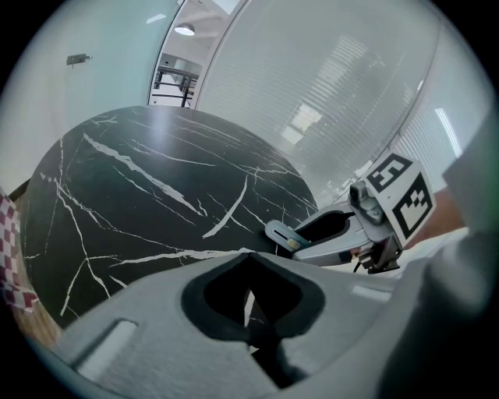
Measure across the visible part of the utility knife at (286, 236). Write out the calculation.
Real size ~ 3.0 cm
Edges: (280, 245), (292, 229)
Apparent size = sqrt((292 - 280)**2 + (245 - 229)**2) = 20 px
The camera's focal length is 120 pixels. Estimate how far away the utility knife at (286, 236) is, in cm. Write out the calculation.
Depth = focal length * real size / apparent size = 120 * 3.0 / 20 = 18.0 cm
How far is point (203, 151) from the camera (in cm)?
26.6
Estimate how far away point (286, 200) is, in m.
0.282
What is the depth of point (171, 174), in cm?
18.0
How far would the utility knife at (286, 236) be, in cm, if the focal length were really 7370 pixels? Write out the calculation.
Depth = focal length * real size / apparent size = 7370 * 3.0 / 20 = 1105.5 cm
